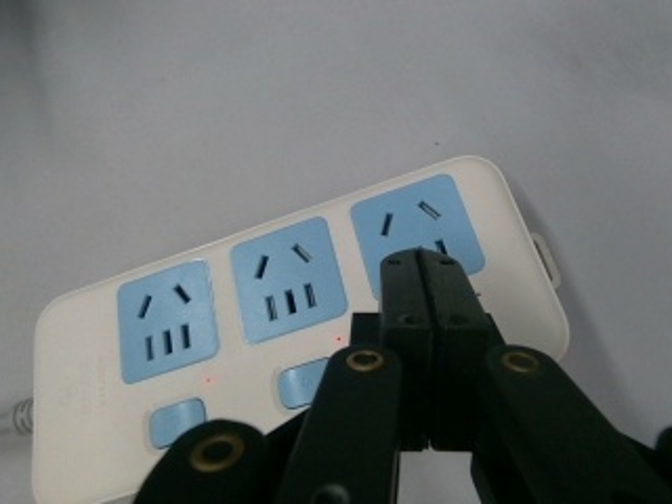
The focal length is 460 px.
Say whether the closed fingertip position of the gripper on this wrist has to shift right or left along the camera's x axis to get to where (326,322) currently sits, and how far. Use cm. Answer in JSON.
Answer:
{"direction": "left", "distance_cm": 2.0}

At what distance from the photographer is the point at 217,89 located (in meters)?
0.224

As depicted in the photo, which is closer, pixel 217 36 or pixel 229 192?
pixel 229 192

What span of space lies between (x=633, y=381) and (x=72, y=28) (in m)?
0.326

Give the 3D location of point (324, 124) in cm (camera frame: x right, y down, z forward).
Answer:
(-0.5, -5.5, 19.8)

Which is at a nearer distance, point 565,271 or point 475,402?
point 475,402

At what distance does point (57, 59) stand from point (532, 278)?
0.911 feet

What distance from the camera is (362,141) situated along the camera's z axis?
0.190 meters

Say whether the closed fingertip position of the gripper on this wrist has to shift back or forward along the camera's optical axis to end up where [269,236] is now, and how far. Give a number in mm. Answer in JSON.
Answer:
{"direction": "forward", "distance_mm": 40}

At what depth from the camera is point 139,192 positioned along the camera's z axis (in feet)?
0.702

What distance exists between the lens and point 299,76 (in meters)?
0.212

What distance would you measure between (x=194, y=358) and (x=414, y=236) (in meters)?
0.077

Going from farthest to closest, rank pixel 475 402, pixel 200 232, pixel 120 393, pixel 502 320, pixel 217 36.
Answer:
pixel 217 36 > pixel 200 232 > pixel 120 393 > pixel 502 320 > pixel 475 402

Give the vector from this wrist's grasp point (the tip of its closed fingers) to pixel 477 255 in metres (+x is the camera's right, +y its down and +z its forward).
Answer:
(0.024, -0.006, 0.019)

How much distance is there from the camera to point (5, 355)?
20.2 centimetres

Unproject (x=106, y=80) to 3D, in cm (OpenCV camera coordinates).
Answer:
(-12.0, -9.0, 24.7)

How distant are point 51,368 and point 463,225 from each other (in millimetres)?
142

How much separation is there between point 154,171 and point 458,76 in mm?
142

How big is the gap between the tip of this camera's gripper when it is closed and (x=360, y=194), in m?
0.045

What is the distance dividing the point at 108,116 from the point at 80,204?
4.9 centimetres

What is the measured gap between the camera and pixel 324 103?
20.2 cm

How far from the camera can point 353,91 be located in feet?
0.657

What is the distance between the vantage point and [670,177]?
150 millimetres

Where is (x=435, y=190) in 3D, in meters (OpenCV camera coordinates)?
(0.031, -0.019, 0.141)

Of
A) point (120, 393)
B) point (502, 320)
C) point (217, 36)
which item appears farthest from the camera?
point (217, 36)

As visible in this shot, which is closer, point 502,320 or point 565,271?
point 502,320

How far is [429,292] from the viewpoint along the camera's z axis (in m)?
0.081
